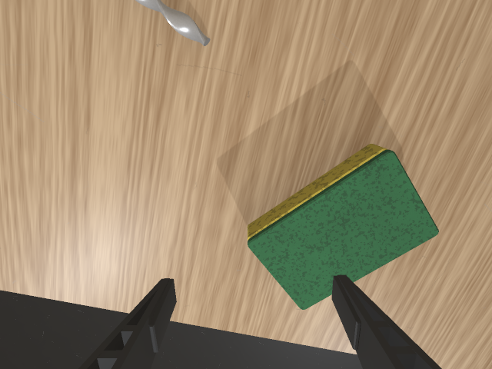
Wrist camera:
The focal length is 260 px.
1. side-to-side offset of the sponge from fingertips
I need it in m. No need to be exact. Return JSON. Count right as positive.
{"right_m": 0.06}
2. What is the distance that the fingertips are from the spot at pixel (188, 61) in m? No need to be exact. Return JSON.
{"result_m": 0.15}
3. Do I correct left or right to get aligned with the spot at pixel (156, 73)? Return JSON.
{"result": "left"}
